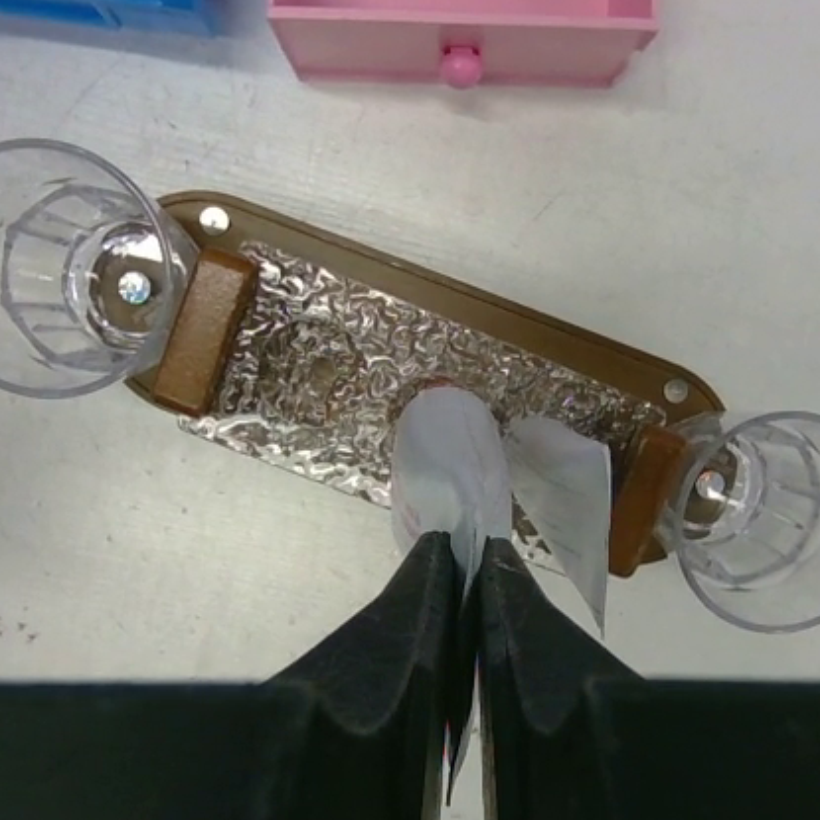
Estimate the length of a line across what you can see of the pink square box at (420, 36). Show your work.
True size ≈ 14.7 cm
Endpoints: (277, 36), (653, 36)
Size in pixels = 653 - 277 = 376 px
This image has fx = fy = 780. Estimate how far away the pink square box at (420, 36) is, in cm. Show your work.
Distance from the camera = focal length * true size / size in pixels = 780 * 14.7 / 376 = 30.5 cm
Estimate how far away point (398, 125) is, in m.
0.36
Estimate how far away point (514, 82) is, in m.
0.36
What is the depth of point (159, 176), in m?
0.36
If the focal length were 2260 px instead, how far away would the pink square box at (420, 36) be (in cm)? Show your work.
Distance from the camera = focal length * true size / size in pixels = 2260 * 14.7 / 376 = 88.4 cm
